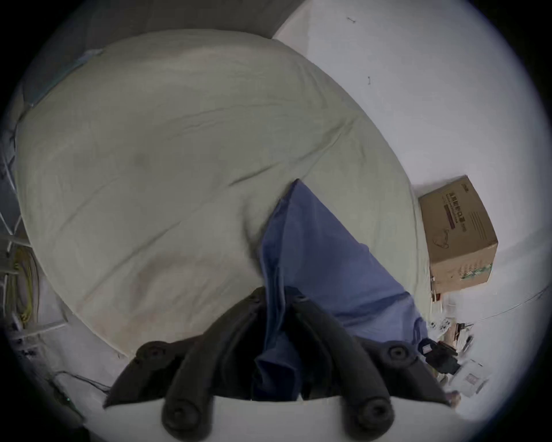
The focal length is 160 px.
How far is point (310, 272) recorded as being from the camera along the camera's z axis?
0.149 metres

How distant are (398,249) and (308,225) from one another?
312 millimetres

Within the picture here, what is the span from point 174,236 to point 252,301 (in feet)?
0.217

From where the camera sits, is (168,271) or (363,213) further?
(363,213)

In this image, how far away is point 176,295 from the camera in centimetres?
8.5

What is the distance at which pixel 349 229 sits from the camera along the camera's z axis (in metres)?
0.209

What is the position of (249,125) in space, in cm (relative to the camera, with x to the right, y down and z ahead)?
(-3.1, -11.1, 16.6)

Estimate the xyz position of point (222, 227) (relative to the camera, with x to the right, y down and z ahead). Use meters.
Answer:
(-0.040, 0.004, 0.118)

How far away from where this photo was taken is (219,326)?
65mm

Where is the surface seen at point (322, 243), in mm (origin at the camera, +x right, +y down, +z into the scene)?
(48, 23, 164)

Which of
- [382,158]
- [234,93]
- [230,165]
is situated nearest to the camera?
[230,165]

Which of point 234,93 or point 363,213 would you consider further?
point 363,213

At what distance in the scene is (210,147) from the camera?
5.14 inches

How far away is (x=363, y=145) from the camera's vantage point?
1.285ft

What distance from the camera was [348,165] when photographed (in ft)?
0.900

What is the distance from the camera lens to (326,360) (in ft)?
0.151

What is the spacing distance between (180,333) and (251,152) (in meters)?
0.165

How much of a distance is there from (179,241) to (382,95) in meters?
1.129

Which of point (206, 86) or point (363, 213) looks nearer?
point (206, 86)

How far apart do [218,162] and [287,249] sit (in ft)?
0.320

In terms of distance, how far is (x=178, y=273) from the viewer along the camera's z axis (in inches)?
3.57

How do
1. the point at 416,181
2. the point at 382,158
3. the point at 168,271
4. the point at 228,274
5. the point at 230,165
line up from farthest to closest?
the point at 416,181 > the point at 382,158 > the point at 230,165 > the point at 228,274 > the point at 168,271

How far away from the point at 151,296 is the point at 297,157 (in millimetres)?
201
